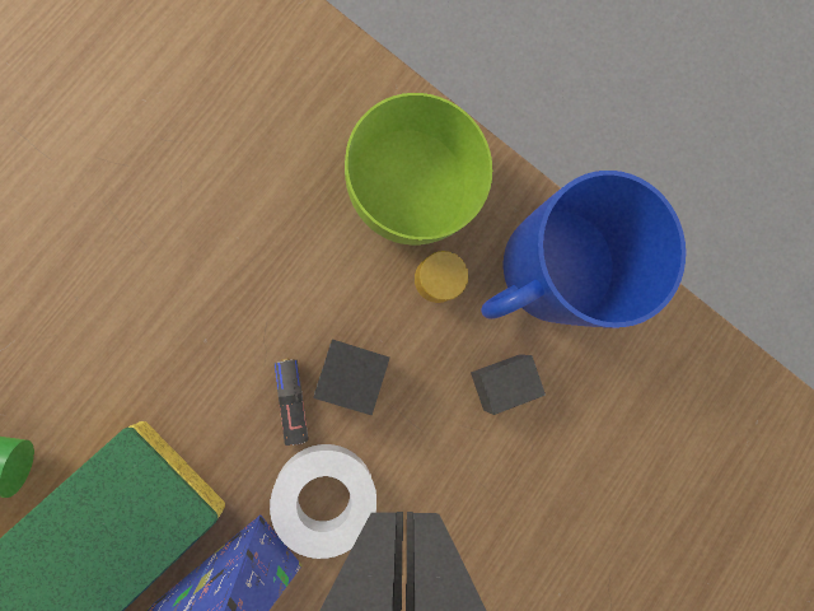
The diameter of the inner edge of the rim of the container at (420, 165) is 0.084 m.
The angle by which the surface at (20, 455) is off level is 90 degrees.
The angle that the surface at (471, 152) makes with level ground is 83 degrees.
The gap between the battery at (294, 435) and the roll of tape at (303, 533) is 0.005 m.
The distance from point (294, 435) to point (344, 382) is 0.048 m.
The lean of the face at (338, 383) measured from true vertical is 90 degrees.
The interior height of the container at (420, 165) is 0.039 m.
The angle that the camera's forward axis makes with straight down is 10 degrees.
